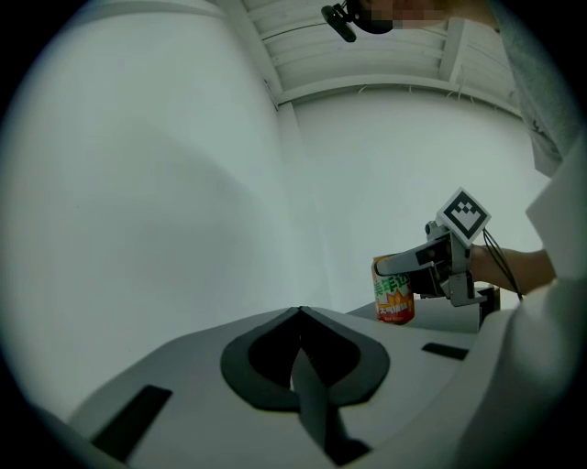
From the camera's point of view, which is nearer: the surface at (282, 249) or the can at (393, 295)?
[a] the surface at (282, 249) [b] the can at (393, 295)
[b]
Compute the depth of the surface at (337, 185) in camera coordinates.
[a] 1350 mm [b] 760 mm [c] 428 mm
[b]
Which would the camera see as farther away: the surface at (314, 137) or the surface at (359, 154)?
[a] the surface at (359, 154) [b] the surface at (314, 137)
[b]
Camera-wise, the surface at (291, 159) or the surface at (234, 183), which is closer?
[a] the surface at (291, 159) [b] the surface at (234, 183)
[b]
